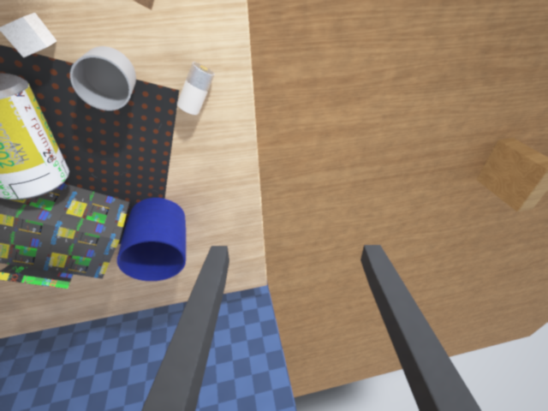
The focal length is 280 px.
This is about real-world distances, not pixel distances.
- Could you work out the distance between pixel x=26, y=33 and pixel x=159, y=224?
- 23.1 cm
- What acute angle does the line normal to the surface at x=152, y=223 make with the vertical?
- 89 deg
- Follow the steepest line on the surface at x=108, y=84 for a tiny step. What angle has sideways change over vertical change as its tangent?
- 90 deg
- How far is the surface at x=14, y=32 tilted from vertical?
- 90 deg
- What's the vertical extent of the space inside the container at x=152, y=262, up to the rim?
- 8.5 cm
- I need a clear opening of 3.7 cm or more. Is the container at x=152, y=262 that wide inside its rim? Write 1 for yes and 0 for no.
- 1
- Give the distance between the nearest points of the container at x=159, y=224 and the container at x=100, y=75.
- 14.8 cm
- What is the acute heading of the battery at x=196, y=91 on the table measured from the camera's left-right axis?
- 59 deg
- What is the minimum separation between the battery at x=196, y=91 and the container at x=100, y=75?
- 4.6 cm
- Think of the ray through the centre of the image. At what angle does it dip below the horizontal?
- 47 deg
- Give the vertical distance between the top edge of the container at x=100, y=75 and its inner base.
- 3.4 cm
